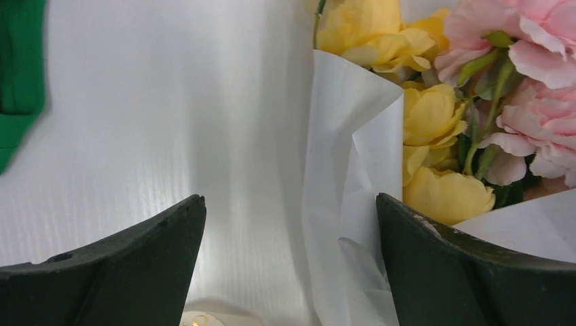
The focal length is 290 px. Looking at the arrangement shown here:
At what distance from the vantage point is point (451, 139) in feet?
0.53

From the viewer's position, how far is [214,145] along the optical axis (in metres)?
0.19

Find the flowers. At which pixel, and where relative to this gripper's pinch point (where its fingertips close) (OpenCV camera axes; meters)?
[435,115], offset (0.078, -0.044, 0.007)

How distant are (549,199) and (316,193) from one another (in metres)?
0.12

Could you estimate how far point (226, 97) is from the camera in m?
0.19

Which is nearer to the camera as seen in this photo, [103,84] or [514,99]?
[514,99]

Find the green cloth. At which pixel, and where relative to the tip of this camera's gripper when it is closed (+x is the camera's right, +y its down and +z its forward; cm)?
(21, 68), offset (-15.1, -7.2, 1.5)

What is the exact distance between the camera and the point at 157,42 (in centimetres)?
17.7

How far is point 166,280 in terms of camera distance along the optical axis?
102mm

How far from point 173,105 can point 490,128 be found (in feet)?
0.60

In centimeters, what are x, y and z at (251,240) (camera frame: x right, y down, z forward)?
(-2.7, 5.1, 19.7)

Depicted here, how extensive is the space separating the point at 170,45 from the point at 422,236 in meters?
0.17

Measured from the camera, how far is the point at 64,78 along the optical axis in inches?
6.71

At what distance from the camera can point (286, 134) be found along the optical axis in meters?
0.20

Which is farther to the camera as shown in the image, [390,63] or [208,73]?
[208,73]

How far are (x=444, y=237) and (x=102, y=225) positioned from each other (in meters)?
0.19

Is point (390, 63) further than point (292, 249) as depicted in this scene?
No

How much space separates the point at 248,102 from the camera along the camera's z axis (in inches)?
7.45

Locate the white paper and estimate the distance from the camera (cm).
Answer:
[354, 170], 14.2 cm

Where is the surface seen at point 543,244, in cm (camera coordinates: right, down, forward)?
(12.3, 3.9, 14.3)
